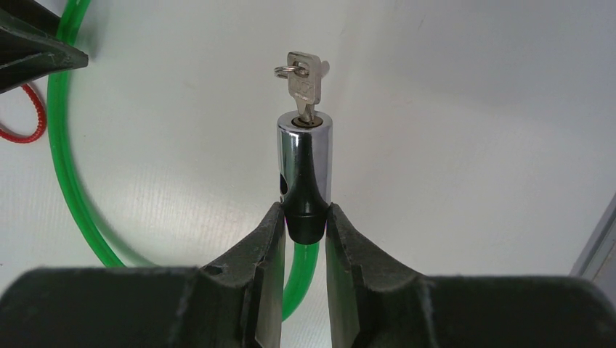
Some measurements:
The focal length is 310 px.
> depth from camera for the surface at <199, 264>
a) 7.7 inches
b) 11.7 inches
b)
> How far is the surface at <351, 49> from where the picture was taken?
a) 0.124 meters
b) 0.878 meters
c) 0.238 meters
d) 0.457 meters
c)
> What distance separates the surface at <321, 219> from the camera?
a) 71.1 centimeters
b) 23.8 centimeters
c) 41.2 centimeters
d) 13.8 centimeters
d)
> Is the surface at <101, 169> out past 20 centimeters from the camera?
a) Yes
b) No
a)
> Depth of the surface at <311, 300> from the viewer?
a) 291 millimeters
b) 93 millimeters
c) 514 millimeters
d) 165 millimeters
a)
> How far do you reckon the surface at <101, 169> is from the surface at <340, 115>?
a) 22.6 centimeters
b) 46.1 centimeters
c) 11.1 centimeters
a)
